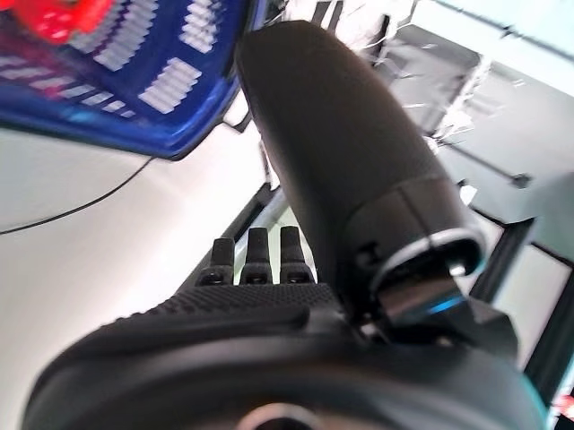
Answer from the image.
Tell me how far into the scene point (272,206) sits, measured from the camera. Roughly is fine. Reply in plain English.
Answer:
Roughly 5 feet.
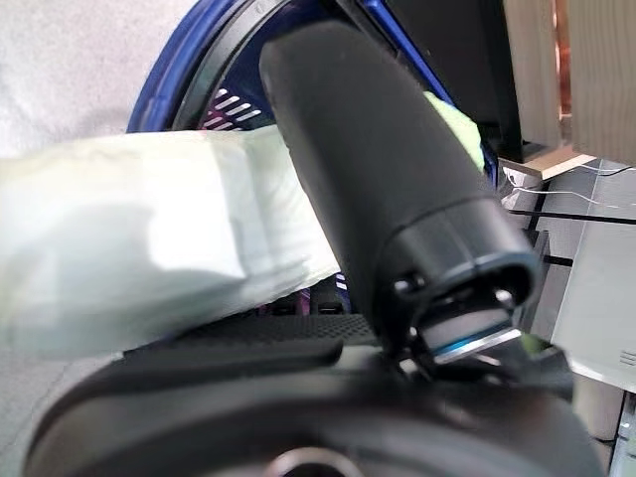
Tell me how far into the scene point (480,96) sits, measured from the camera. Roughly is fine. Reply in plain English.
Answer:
Roughly 1 foot.
